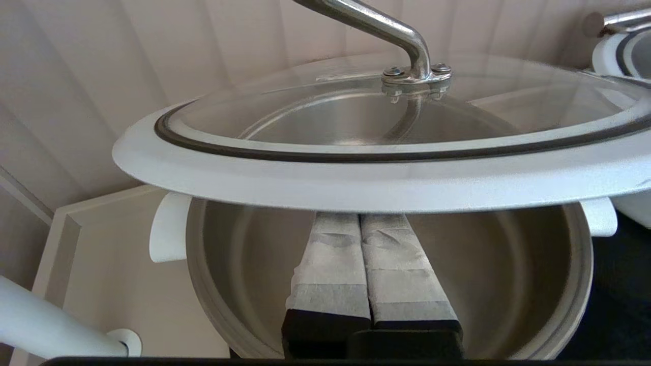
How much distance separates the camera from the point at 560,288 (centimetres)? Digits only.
23
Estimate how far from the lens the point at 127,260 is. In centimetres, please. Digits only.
39
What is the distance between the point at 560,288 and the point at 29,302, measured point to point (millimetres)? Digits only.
366
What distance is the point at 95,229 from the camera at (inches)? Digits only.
17
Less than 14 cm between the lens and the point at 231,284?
no
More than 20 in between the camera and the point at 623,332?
no
